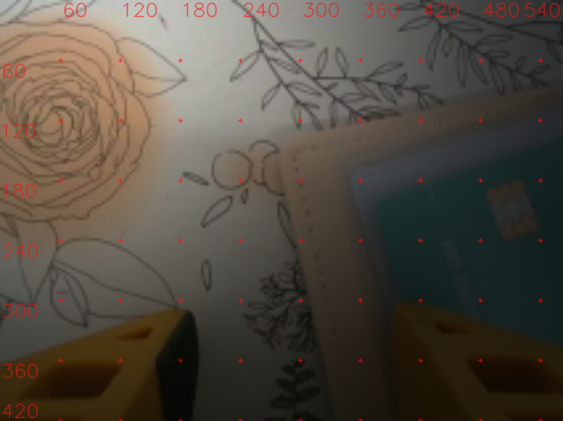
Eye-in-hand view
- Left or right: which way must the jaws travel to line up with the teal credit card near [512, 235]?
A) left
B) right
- B) right
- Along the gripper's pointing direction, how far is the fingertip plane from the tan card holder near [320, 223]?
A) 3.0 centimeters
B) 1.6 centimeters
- B) 1.6 centimeters
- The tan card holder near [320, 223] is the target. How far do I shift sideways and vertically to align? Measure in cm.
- Right 0.6 centimeters / up 1.4 centimeters.
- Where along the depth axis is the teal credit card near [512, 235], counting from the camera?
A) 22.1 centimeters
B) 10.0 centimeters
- B) 10.0 centimeters
